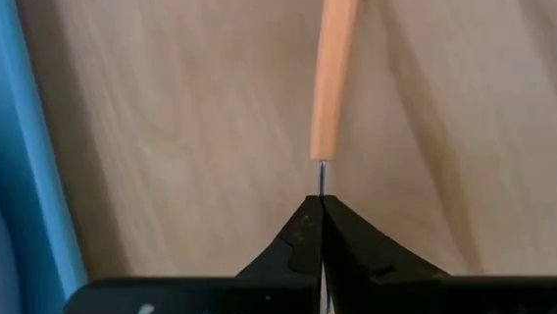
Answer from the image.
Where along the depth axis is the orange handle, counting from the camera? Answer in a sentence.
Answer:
The distance from the camera to the orange handle comes out to 12.2 cm.
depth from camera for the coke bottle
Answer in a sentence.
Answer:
I don't see the coke bottle anywhere in the frame.
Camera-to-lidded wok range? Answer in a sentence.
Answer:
The camera can't see the lidded wok from here.
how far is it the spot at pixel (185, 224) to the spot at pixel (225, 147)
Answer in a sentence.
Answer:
Measured point to point, the spot at pixel (185, 224) and the spot at pixel (225, 147) are 4.0 cm apart.
